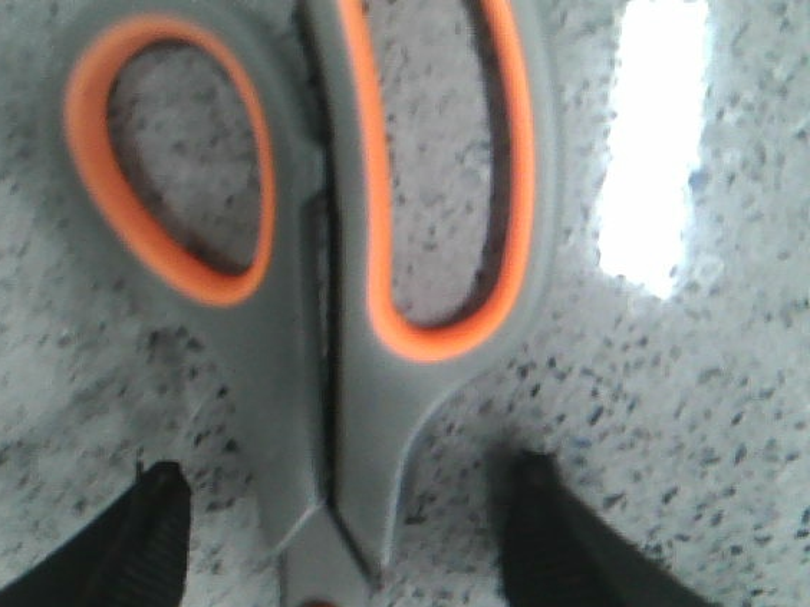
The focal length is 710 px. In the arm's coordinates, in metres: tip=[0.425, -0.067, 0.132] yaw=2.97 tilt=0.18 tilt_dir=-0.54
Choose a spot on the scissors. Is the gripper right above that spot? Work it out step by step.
Scissors: pixel (336, 402)
Spot straight below the gripper: (351, 506)
Offset right in the picture ≈ -0.004 m
Offset up in the picture ≈ 0.018 m
Picture right, in the arm's axes = (cos(yaw), sin(yaw)) = (cos(2.97), sin(2.97)) = (-0.985, 0.171)
Picture up, in the arm's axes = (-sin(yaw), cos(yaw)) = (-0.171, -0.985)
Move = offset right · picture right + offset up · picture up = -0.004 · (-0.985, 0.171) + 0.018 · (-0.171, -0.985) = (0.001, -0.018) m
Target = tip + move = (0.425, -0.067) + (0.001, -0.018) = (0.426, -0.085) m
Length of the move = √(0.001² + (-0.018)²) = 0.018 m
Lined up (within 0.02 m)? 0.018 < 0.02, so yes
